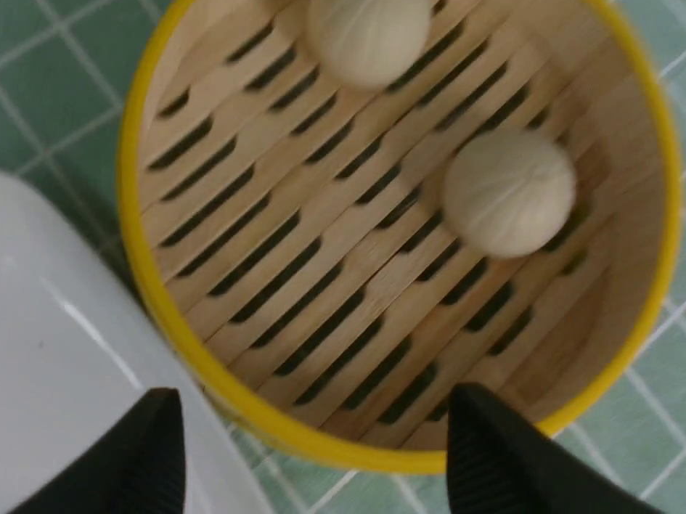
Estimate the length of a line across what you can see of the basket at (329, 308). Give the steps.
Actual span ~ 21.3 cm
Edges: (123, 232), (678, 232)
Span in pixels = 678 - 123 = 555 px
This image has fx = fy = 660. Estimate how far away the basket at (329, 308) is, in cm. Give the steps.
Depth = focal length * actual span / span in pixels = 660 * 21.3 / 555 = 25.3 cm
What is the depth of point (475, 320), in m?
0.28
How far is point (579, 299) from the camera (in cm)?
28.6
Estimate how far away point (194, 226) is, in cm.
27.6
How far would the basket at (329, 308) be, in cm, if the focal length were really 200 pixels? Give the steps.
Depth = focal length * actual span / span in pixels = 200 * 21.3 / 555 = 7.7 cm
